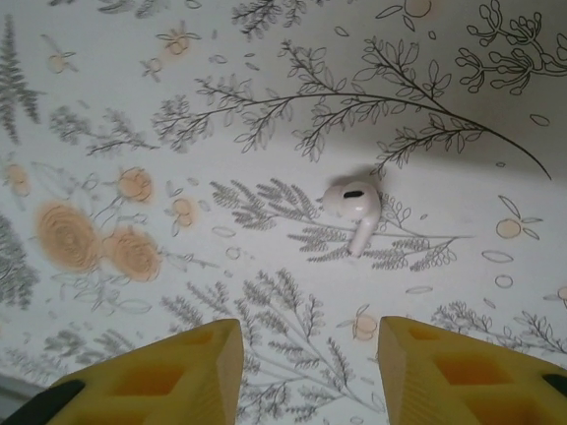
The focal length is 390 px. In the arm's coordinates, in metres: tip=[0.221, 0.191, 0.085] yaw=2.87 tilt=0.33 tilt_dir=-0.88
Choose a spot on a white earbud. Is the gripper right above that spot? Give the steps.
White earbud: pixel (354, 201)
Spot straight below the gripper: (353, 234)
Gap right in the image ≈ 0.001 m
Gap up in the image ≈ 0.017 m
Image right, in the arm's axes = (cos(yaw), sin(yaw)) = (cos(2.87), sin(2.87)) = (-0.963, 0.268)
Image up, in the arm's axes = (-sin(yaw), cos(yaw)) = (-0.268, -0.963)
Move = gap right * image right + gap up * image up = 0.001 * (-0.963, 0.268) + 0.017 * (-0.268, -0.963) = (-0.006, -0.016) m
Goal = tip + move = (0.221, 0.191) + (-0.006, -0.016) = (0.215, 0.175) m
Length of the move = sqrt((-0.006)^2 + (-0.016)^2) = 0.017 m
Lined up (within 0.02 m)? 0.017 < 0.02, so yes
